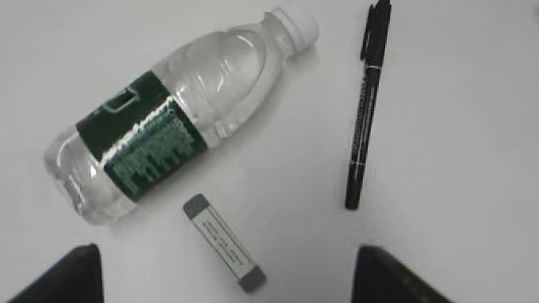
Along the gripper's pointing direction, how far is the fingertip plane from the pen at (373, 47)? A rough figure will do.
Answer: ~22 cm.
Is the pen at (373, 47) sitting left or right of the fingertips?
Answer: Right.
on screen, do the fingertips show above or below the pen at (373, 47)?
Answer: Below.
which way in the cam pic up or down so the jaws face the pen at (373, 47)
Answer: Up.
